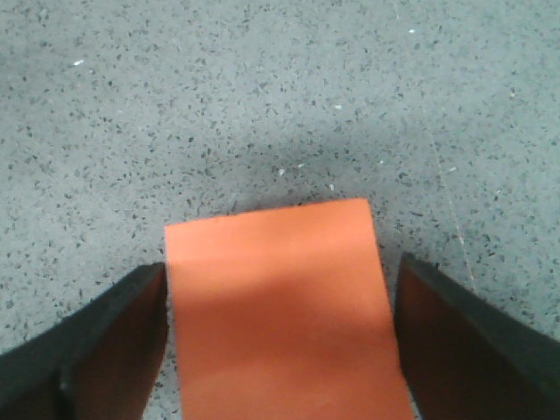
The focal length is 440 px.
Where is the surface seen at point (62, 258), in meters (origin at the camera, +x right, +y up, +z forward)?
(-0.087, -0.019, 0.177)

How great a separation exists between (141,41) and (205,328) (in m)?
0.149

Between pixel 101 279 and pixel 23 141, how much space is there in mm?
70

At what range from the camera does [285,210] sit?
0.124 m

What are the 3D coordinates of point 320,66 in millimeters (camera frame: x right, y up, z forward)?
(20, 69, 206)

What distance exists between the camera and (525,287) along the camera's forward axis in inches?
7.31

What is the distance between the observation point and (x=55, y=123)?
7.52 inches

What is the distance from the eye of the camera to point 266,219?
12.3 cm

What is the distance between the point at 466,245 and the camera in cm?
18.9

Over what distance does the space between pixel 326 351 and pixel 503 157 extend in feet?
0.450

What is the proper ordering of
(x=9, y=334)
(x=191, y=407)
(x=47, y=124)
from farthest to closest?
(x=47, y=124)
(x=9, y=334)
(x=191, y=407)

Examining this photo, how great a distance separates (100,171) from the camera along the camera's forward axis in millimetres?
187

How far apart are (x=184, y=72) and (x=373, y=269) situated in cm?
13.3

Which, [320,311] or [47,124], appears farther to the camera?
[47,124]

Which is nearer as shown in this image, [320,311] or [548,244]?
[320,311]

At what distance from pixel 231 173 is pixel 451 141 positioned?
0.102 metres

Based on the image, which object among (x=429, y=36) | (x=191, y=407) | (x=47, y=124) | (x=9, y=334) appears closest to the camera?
(x=191, y=407)

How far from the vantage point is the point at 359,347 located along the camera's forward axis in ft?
0.381

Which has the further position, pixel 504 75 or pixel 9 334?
pixel 504 75

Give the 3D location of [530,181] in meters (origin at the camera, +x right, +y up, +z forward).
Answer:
(0.112, 0.013, 0.198)

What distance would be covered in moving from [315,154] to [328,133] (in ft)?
0.039

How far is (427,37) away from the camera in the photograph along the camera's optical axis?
0.700 feet

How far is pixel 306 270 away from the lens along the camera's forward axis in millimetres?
120
